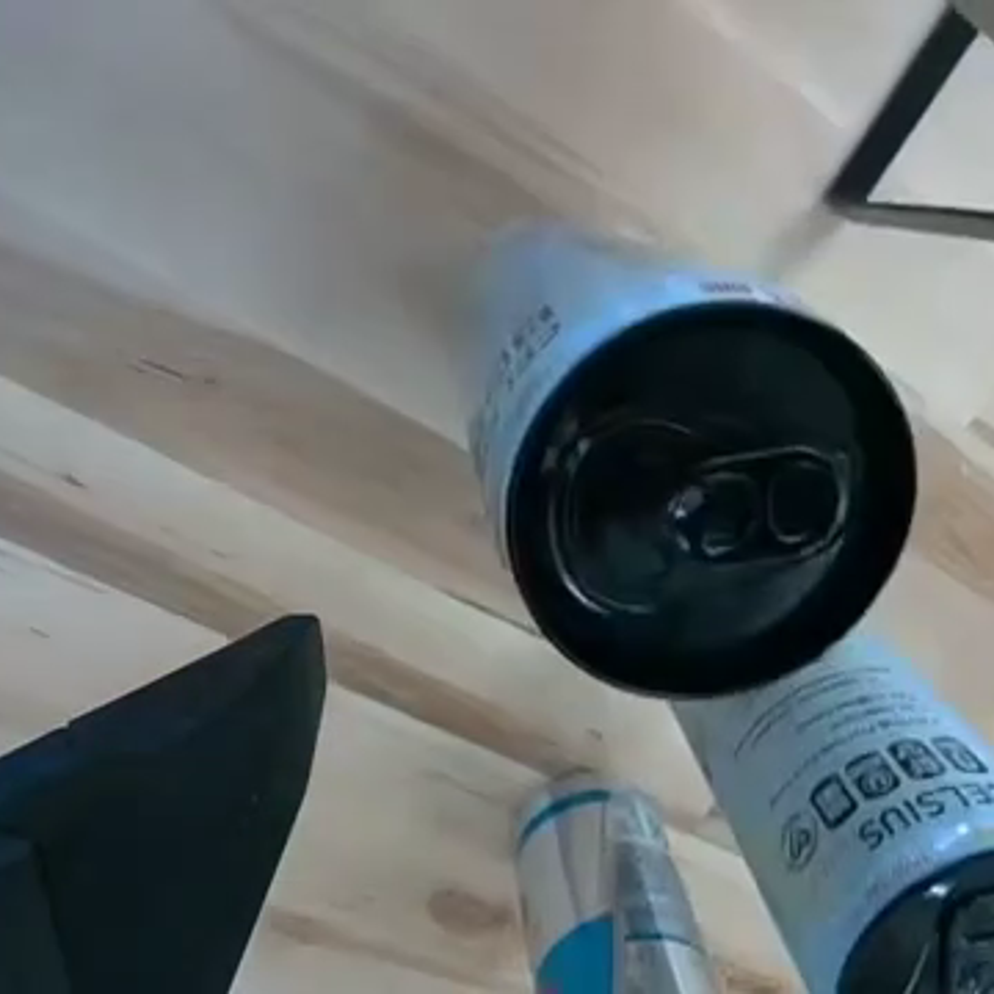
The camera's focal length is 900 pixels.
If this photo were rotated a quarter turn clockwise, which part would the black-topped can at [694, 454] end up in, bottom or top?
Bottom
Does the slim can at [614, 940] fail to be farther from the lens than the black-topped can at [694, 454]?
No
